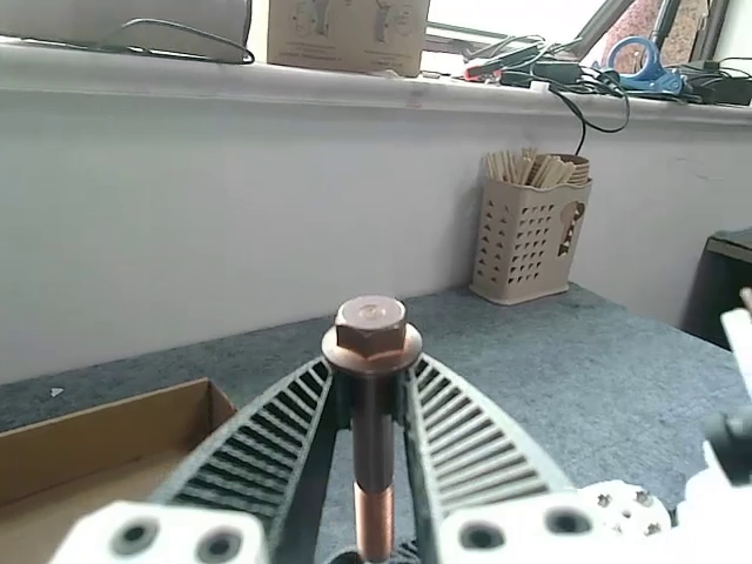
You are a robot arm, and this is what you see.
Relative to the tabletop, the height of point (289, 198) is 144 mm.
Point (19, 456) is 37 mm above the tabletop.
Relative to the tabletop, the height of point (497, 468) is 222 mm.
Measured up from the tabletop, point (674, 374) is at 0 mm.
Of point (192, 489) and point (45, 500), point (192, 489) is higher.
